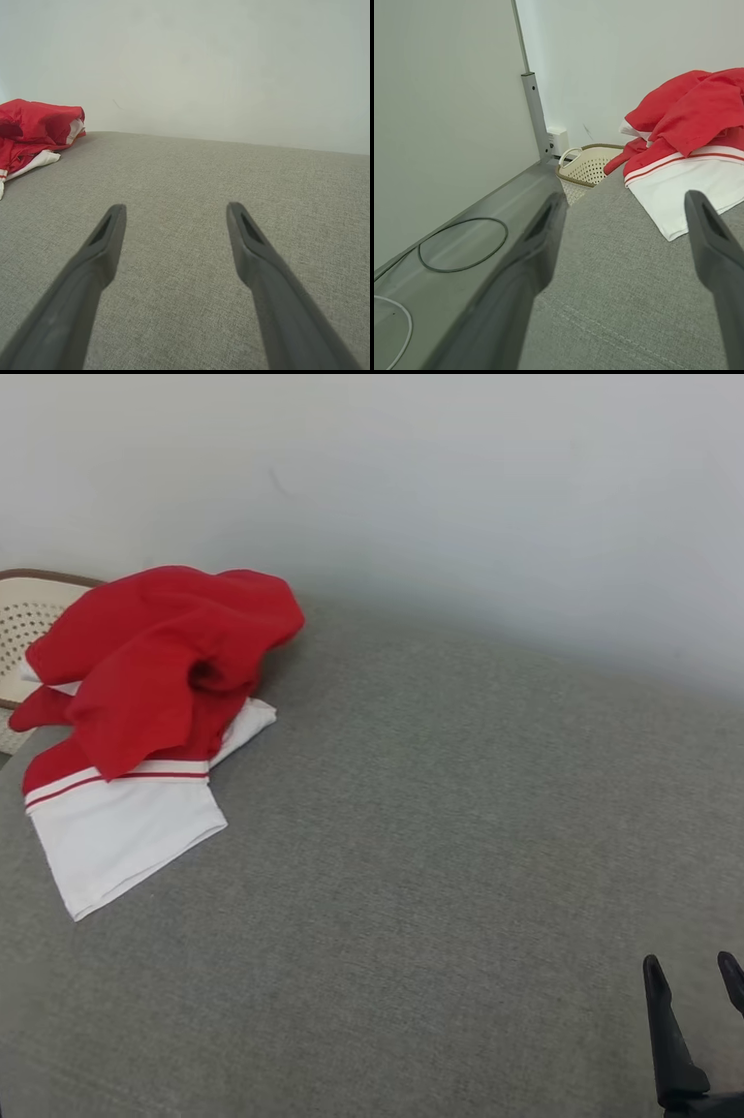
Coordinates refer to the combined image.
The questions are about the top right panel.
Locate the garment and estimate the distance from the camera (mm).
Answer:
[702,118], 311 mm

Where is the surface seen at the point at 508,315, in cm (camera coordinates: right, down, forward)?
(-1.1, 2.9, 7.1)

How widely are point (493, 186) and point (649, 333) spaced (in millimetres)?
756

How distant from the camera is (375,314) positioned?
0.732 m

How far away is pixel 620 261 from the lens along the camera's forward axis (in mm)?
273

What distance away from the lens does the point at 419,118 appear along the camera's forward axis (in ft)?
2.361

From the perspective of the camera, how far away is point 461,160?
822 millimetres

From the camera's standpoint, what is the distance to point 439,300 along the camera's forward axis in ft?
2.361

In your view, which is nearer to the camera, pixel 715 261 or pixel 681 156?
pixel 715 261

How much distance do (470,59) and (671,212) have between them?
0.677m

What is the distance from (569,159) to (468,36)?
0.448 metres

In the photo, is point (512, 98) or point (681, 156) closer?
point (681, 156)

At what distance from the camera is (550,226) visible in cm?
9.1

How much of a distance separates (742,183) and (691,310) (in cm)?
15.8

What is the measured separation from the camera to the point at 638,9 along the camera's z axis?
2.172 ft

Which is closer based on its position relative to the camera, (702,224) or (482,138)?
(702,224)

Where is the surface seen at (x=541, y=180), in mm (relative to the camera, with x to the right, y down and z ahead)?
(-58, -14, 1049)

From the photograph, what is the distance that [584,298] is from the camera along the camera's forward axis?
0.257 m
